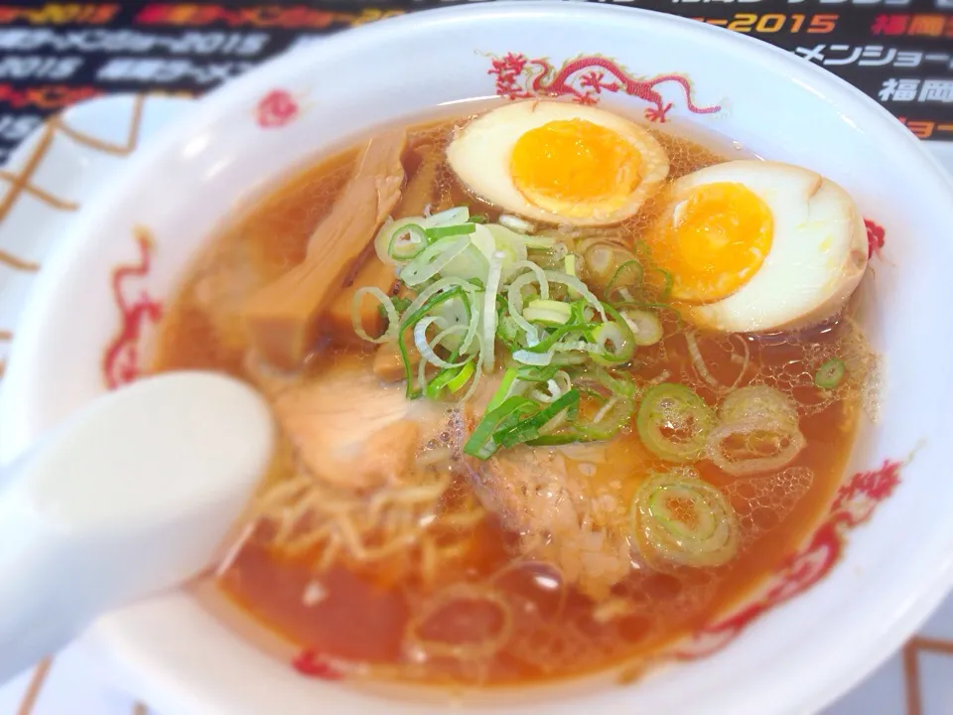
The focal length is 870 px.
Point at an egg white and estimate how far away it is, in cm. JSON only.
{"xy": [524, 116], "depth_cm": 22.6}
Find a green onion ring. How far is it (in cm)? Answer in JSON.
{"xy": [680, 530], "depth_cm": 17.4}
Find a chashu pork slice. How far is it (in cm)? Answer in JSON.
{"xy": [566, 507], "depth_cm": 17.8}
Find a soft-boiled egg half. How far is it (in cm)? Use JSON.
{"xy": [558, 162], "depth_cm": 21.8}
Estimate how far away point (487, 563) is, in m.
0.179
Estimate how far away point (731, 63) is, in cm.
21.7
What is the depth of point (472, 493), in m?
0.186
